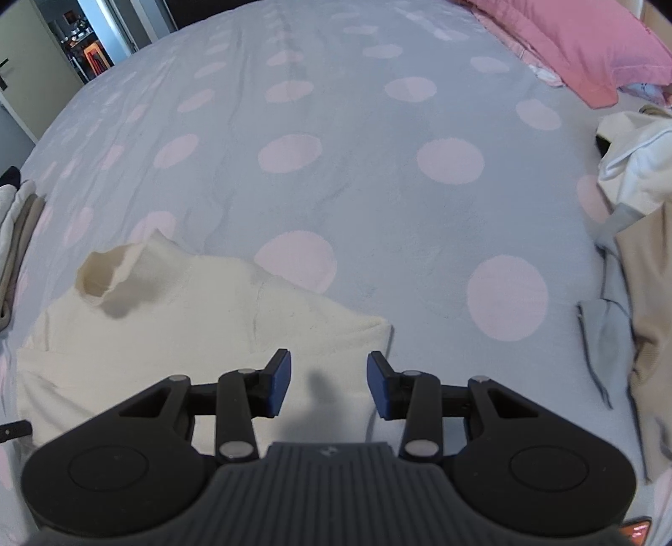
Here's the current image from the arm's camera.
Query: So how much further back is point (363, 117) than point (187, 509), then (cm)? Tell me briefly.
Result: 31.2 centimetres farther.
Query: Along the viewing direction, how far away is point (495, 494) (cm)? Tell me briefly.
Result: Looks like 4.1 centimetres.
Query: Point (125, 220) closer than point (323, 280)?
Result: no
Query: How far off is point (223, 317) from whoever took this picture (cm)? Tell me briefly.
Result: It's 24.9 centimetres away.
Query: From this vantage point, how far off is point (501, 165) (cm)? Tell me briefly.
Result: Around 28.6 centimetres.
